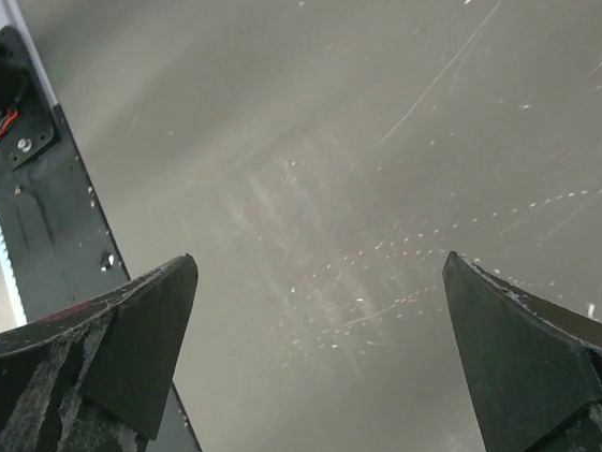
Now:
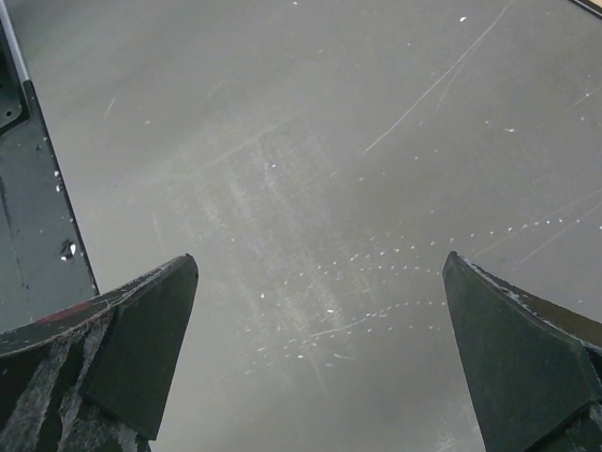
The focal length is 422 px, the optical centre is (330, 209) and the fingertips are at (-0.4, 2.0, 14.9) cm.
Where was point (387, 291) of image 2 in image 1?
[415, 276]
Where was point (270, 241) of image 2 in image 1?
[296, 237]
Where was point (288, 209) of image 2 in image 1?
[311, 204]
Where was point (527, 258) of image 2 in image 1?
[552, 232]
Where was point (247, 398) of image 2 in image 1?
[286, 390]
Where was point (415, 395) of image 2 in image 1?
[450, 376]
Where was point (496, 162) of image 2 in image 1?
[513, 140]
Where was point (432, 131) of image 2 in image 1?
[447, 115]
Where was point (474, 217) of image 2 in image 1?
[496, 196]
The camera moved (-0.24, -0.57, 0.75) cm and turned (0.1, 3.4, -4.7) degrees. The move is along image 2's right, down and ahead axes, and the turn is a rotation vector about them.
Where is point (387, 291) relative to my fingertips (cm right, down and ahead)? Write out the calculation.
Match in image 1: (415, 276)
Lens distortion: small
With the camera's turn undone = (415, 276) rotated by (-0.1, -3.4, 4.7) degrees = (384, 282)
Disparity in y = 282 − 291 = -9 px, too small to triangulate
Depth ≈ 32.3 cm
Right of the camera = (x − centre x) × depth / focal length = (387 − 330) × 32.3 / 422 = 4.4 cm
Down from the camera = (y − centre y) × depth / focal length = (291 − 209) × 32.3 / 422 = 6.3 cm
Offset = (right, down, depth) − fingertips = (4.4, 6.3, 32.3) − (-0.4, 2.0, 14.9) = (4.8, 4.3, 17.4) cm
Between the fingers? no
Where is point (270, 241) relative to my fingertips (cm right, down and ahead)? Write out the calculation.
Match in image 1: (296, 237)
Lens distortion: small
With the camera's turn undone = (296, 237) rotated by (-0.1, -3.4, 4.7) degrees = (268, 234)
Disparity in y = 234 − 241 = -7 px, too small to triangulate
Depth ≈ 35.3 cm
Right of the camera = (x − centre x) × depth / focal length = (270 − 330) × 35.3 / 422 = -5.0 cm
Down from the camera = (y − centre y) × depth / focal length = (241 − 209) × 35.3 / 422 = 2.7 cm
Offset = (right, down, depth) − fingertips = (-5.0, 2.7, 35.3) − (-0.4, 2.0, 14.9) = (-4.6, 0.7, 20.4) cm
Between the fingers? no
